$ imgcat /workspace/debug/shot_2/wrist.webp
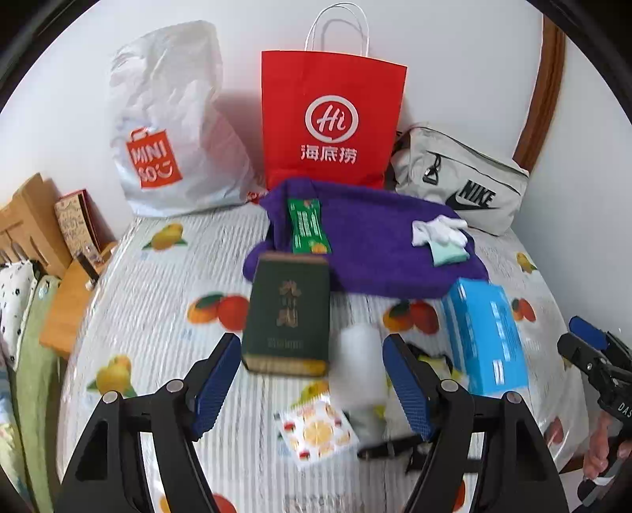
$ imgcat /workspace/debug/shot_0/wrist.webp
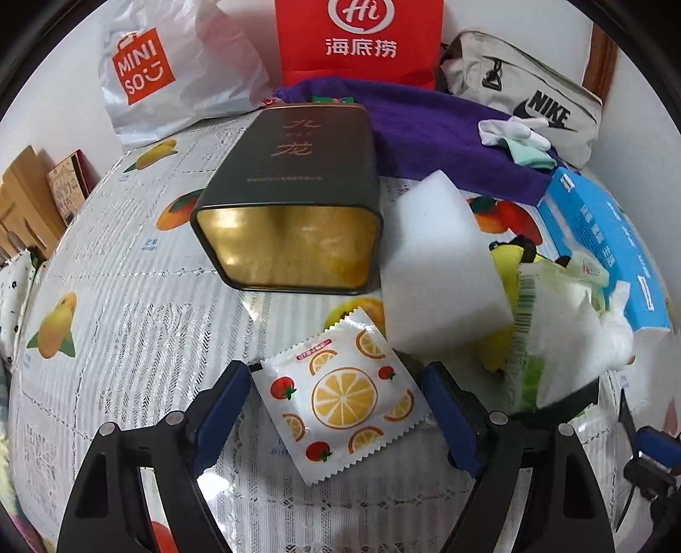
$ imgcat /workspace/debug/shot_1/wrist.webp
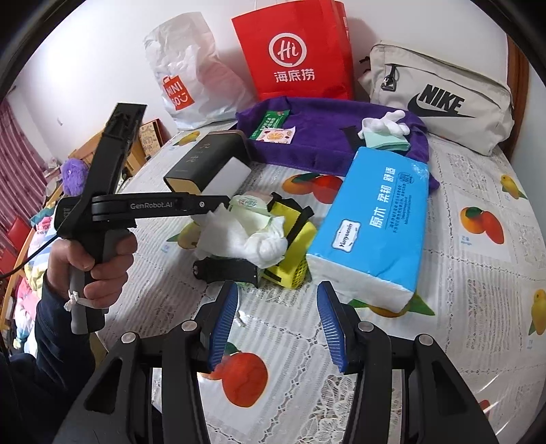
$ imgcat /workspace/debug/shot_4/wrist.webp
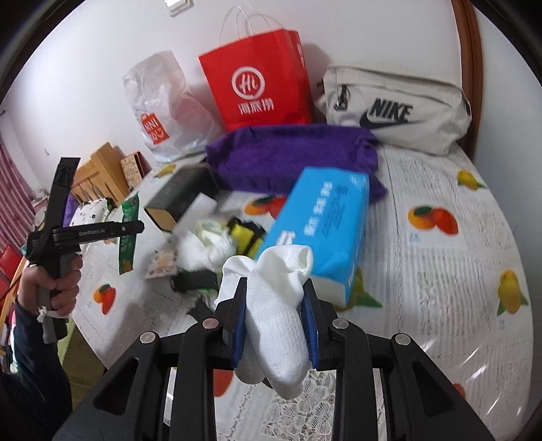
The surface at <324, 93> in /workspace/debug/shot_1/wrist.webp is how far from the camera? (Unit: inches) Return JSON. {"answer_in": 14.8}
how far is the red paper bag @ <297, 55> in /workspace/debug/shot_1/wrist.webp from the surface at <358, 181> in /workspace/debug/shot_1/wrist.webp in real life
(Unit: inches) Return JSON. {"answer_in": 13.8}
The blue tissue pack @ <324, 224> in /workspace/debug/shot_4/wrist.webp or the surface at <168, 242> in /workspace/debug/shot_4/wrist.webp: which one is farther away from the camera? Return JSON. {"answer": "surface at <168, 242> in /workspace/debug/shot_4/wrist.webp"}
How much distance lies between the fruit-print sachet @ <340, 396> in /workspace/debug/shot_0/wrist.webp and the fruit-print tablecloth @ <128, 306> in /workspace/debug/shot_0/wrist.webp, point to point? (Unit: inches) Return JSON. {"answer_in": 5.8}
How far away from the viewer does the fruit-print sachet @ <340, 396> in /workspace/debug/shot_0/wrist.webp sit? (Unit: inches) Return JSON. {"answer_in": 4.2}
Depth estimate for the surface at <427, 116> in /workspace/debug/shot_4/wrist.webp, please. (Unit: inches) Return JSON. {"answer_in": 11.4}
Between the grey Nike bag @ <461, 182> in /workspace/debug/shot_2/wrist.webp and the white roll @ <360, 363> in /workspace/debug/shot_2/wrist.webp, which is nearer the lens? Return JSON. {"answer": "white roll"}
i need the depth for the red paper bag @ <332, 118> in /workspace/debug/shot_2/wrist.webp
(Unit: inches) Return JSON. {"answer_in": 13.0}
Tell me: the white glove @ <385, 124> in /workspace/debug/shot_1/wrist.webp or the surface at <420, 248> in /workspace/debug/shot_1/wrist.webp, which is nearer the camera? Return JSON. {"answer": "surface at <420, 248> in /workspace/debug/shot_1/wrist.webp"}
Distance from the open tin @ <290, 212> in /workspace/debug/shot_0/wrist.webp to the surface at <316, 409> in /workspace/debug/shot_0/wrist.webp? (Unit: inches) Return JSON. {"answer_in": 3.2}
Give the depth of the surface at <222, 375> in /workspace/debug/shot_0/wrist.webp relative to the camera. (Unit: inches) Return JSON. {"answer_in": 3.8}
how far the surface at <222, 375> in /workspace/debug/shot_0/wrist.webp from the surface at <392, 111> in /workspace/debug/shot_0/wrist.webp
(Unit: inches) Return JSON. {"answer_in": 13.7}
